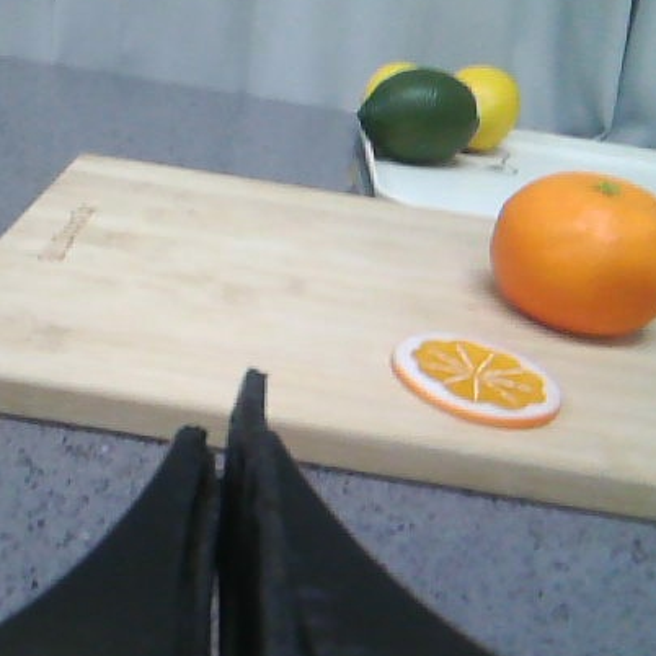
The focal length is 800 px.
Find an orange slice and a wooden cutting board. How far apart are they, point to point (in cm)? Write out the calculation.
Orange slice: pixel (482, 382), depth ~ 28.0 cm
Wooden cutting board: pixel (119, 312), depth ~ 29.9 cm
Gap across the image ~ 13.2 cm
Depth gap = 29.9 - 28.0 = 1.9 cm
Straight-line distance = sqrt(gap across the image**2 + depth gap**2) = sqrt(13.2**2 + 1.9**2) = 13.3 cm
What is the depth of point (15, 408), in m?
0.26
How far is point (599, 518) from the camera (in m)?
0.25
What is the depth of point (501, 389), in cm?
27.7
